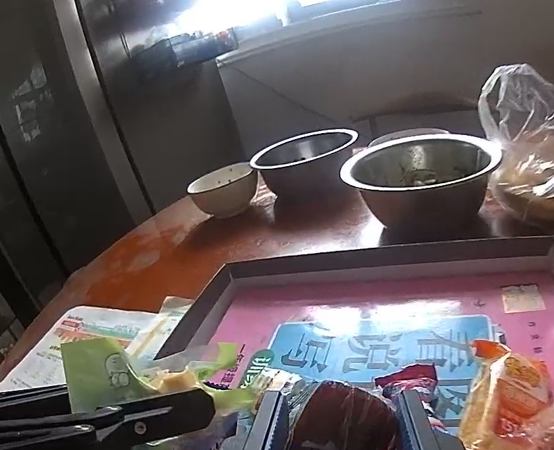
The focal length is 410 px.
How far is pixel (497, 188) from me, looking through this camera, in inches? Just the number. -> 15.2
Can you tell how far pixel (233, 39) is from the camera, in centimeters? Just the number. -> 124.4
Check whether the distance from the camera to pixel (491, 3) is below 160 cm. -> yes
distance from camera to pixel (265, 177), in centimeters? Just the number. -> 59.9
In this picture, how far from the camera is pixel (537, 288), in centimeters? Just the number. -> 26.3
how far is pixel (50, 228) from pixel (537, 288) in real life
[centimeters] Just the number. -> 137.4
